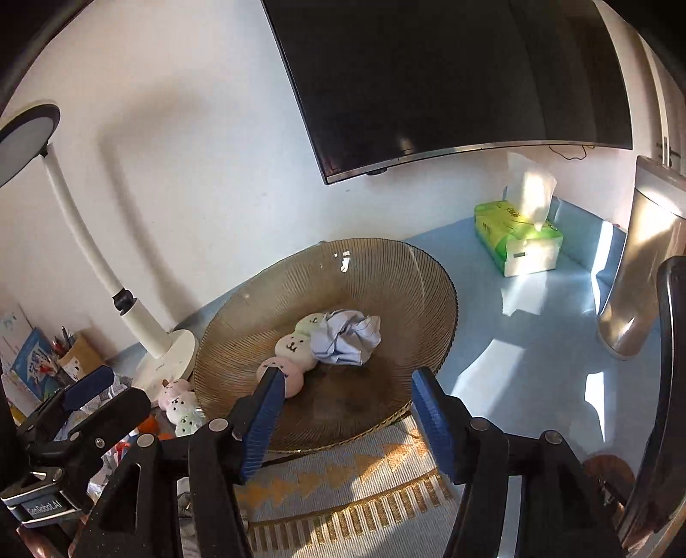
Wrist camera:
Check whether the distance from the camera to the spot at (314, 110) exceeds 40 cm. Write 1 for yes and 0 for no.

0

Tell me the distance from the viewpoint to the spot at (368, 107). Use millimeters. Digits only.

231

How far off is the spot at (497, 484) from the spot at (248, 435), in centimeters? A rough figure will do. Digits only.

7

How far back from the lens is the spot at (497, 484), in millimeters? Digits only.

46

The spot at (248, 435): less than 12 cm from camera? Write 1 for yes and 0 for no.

1

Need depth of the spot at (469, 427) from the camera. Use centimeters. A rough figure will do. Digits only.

7

